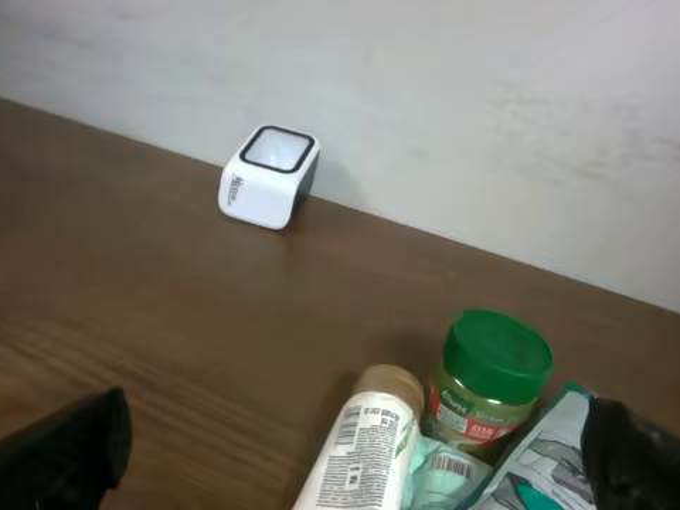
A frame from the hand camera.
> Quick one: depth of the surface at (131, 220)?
~50.0 centimeters
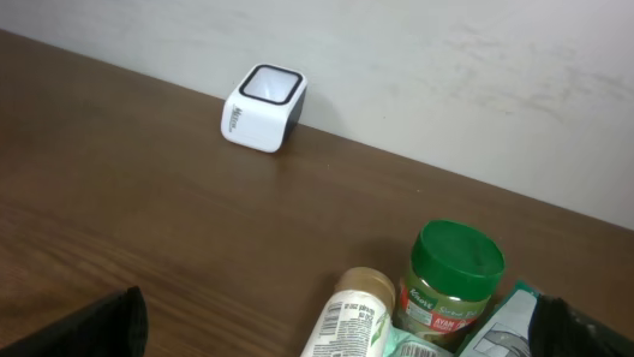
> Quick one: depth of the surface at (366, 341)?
~24.3 centimeters
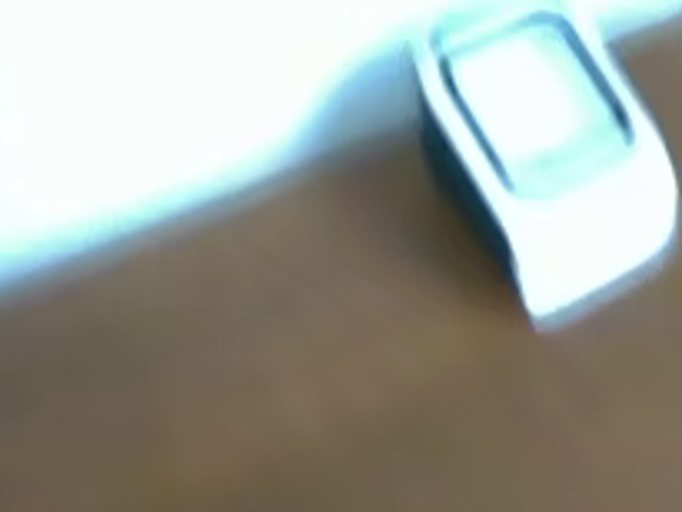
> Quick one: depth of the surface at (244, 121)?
~55.2 centimeters
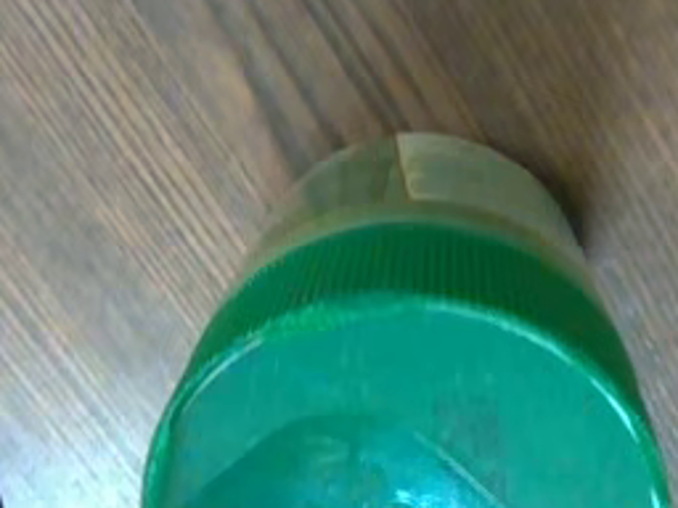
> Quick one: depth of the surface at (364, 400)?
~10.1 centimeters
